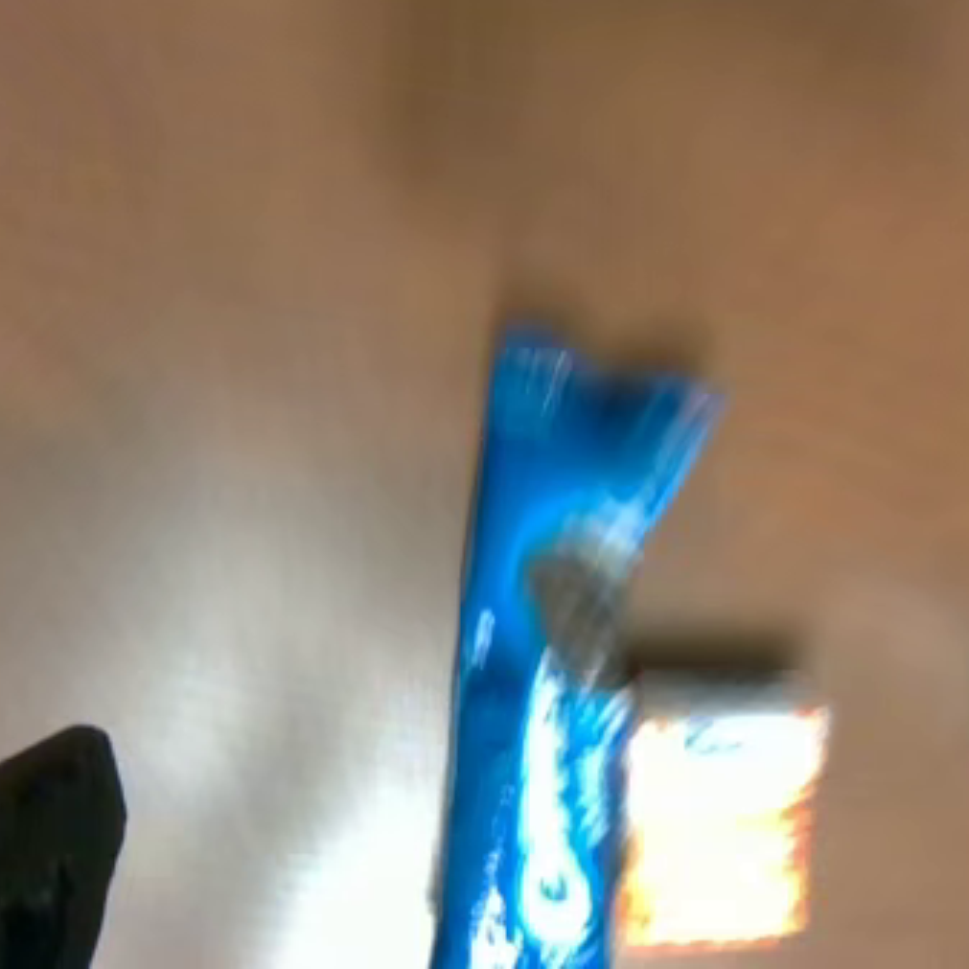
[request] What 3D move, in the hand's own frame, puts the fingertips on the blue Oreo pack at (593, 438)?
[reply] right by 0.009 metres, down by 0.025 metres, forward by 0.135 metres
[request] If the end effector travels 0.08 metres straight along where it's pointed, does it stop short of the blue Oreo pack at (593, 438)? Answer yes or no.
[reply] yes
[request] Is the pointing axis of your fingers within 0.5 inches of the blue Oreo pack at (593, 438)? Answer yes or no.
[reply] no
